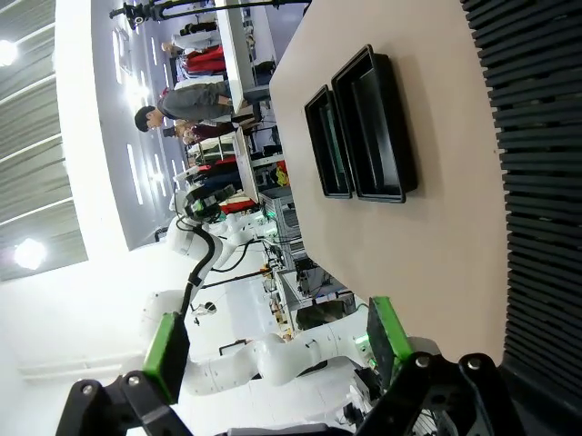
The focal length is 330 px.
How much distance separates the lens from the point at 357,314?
1020mm

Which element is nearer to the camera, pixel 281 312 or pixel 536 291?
pixel 536 291

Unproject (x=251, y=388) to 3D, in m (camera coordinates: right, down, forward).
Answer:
(-0.475, 1.879, 3.499)

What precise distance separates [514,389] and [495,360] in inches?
2.91

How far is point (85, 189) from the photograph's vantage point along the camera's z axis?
375.4cm

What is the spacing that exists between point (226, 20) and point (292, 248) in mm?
1803

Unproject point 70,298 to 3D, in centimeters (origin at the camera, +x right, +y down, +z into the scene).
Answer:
(-299.5, 96.8, 367.8)

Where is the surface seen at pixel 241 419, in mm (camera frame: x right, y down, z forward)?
(-543, 2056, 3079)

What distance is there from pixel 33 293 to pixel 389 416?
5106mm

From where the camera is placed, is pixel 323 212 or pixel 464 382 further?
pixel 323 212

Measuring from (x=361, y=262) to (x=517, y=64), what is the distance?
0.492m

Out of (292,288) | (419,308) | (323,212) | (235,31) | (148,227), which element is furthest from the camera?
(148,227)

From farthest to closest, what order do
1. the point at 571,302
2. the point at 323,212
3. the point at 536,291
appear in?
the point at 323,212 > the point at 536,291 > the point at 571,302

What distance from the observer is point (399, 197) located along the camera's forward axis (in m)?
0.372

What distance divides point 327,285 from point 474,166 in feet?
10.436

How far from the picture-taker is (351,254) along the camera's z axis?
2.218ft

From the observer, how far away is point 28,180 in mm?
3646

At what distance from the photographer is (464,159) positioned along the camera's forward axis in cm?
28.1

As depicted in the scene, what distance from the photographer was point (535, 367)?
204 mm

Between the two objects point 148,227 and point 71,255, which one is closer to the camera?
point 71,255

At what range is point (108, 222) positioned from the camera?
3.874 metres

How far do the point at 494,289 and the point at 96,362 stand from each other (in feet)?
16.105

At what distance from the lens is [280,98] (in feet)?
3.003
